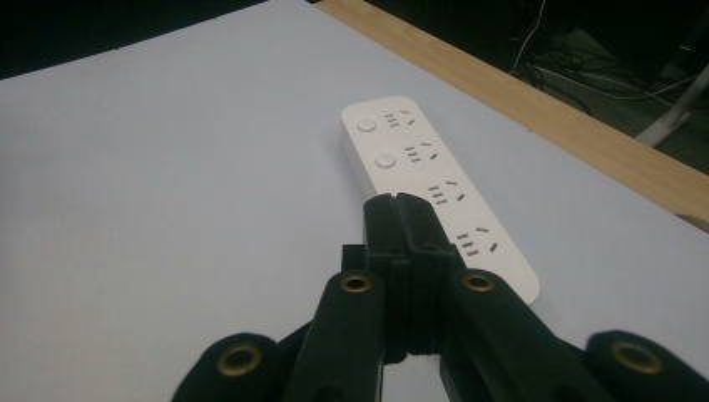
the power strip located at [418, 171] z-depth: 26.4 centimeters
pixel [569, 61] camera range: 171.7 centimeters
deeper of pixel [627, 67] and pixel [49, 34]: pixel [627, 67]
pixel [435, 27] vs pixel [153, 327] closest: pixel [153, 327]
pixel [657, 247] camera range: 26.5 centimeters
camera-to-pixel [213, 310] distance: 22.9 centimeters
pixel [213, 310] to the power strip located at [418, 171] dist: 16.7 centimeters
